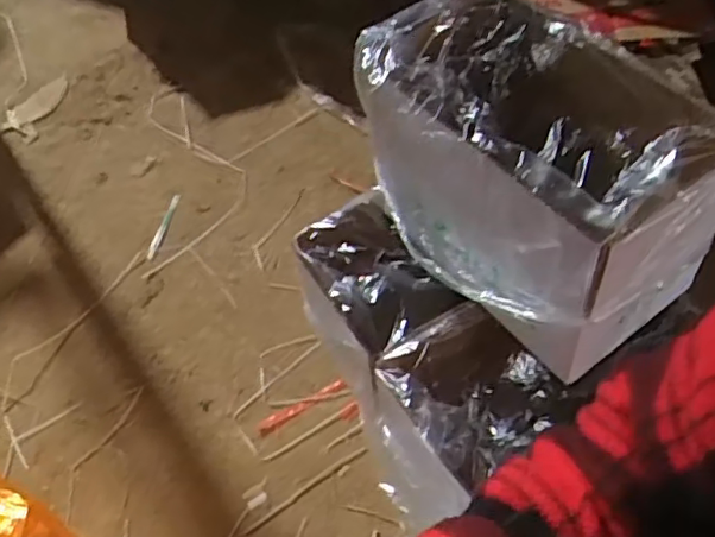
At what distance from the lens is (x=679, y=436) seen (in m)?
0.31

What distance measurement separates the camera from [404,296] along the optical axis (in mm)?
1082

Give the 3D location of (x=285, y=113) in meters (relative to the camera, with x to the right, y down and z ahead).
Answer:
(-0.231, -0.500, 2.340)

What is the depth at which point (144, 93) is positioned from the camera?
2.63 m

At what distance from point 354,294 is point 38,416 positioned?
99.5cm

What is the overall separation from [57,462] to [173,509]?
11.88 inches

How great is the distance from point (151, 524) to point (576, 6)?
1967mm

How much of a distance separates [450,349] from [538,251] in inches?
10.02

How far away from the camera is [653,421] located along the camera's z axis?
32.8 centimetres

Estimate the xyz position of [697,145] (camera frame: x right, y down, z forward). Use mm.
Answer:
(376, -136, 792)

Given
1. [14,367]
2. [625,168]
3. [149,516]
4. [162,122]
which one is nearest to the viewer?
[625,168]

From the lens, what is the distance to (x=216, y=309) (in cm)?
188.8

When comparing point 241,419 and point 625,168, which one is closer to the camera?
point 625,168

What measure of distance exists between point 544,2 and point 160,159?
1.33m

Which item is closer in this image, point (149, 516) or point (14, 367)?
point (149, 516)

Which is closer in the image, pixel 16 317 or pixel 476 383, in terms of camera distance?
pixel 476 383

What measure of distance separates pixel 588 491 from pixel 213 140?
6.860ft

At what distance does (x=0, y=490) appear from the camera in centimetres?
110.1

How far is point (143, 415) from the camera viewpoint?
1615 millimetres

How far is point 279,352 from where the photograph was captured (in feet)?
5.72

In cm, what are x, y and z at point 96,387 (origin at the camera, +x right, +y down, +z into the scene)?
(-59.4, 27.2, 167.0)

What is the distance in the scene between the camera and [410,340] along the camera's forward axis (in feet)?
3.32

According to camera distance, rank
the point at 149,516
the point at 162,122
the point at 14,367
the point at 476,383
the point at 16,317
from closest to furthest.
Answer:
the point at 476,383, the point at 149,516, the point at 14,367, the point at 16,317, the point at 162,122
